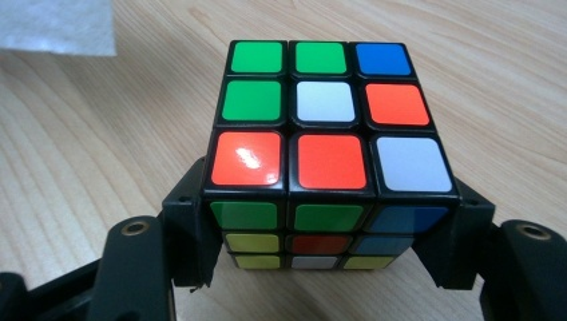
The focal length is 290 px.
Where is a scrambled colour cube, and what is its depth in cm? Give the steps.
Position in the image: (328, 154)
Edges: (209, 153), (446, 158)
Apparent span = √((446 - 209)² + (158 - 153)²) = 237 px
Real span ≈ 5.1 cm
Distance from the camera = focal length · real span / apparent span = 290 · 5.1 / 237 = 6.2 cm
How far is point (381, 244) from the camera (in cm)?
7.6
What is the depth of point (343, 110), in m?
0.07
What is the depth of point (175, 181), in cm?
12.9
